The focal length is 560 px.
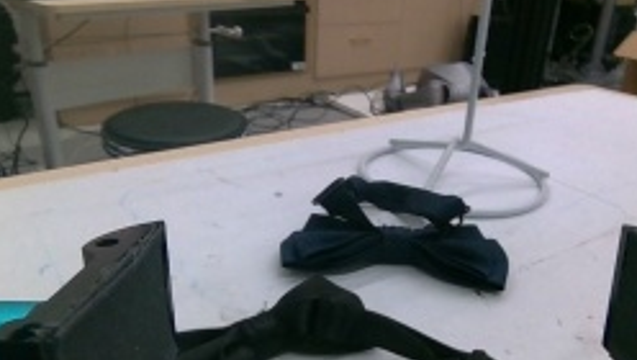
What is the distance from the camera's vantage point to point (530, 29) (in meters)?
2.675

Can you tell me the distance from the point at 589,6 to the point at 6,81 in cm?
320.3

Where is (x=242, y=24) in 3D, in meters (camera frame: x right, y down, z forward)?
(-0.366, -0.749, 2.790)

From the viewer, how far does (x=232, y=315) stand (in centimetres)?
25.0

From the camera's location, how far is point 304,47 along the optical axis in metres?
3.009

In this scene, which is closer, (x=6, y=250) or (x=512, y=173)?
(x=6, y=250)

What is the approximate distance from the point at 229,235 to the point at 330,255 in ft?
0.232

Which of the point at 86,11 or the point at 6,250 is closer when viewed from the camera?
the point at 6,250

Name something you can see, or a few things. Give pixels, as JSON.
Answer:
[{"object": "white wire rack", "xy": [458, 168]}]

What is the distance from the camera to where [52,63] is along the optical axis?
1.698m

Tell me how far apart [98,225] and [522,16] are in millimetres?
2713

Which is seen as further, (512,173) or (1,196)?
(512,173)

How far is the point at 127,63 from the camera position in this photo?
1878 millimetres

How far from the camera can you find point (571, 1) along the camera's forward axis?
3505 millimetres

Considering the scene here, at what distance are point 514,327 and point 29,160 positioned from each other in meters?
2.049

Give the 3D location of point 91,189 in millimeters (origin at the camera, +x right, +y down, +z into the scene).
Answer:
(-150, 6, 373)

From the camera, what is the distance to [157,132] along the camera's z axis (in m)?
1.172

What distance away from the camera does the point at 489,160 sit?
0.450m
